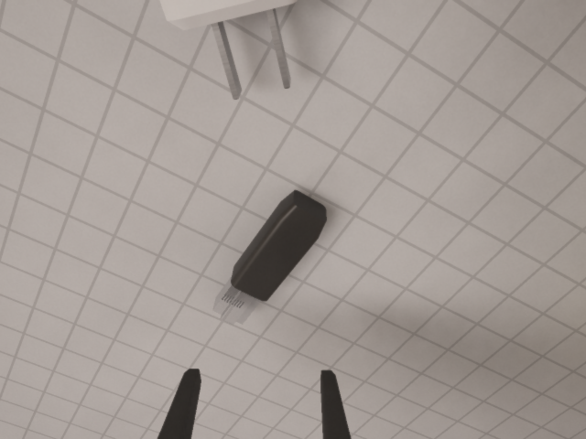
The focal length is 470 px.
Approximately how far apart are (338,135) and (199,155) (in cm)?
4.1

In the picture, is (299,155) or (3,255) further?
(3,255)

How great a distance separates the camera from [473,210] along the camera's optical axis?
0.481 feet

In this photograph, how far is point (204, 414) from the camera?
0.206 metres

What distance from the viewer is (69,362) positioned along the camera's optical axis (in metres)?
0.190

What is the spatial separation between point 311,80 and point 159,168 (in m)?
0.052

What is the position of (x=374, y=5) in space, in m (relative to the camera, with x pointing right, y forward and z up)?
(0.020, 0.116, 0.052)

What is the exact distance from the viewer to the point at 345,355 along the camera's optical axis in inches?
7.20

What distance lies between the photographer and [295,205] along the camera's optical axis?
135 mm

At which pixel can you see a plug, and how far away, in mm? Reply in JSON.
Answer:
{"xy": [271, 256], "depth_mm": 144}

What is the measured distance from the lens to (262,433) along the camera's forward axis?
0.212 m

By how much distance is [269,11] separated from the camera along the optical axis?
10.4 cm

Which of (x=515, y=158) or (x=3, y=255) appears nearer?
(x=515, y=158)

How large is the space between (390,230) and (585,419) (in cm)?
12.9

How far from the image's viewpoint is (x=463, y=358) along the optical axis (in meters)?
0.182

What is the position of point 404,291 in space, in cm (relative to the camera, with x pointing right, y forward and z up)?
(3.8, 16.5, -2.5)

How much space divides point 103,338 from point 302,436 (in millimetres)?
98
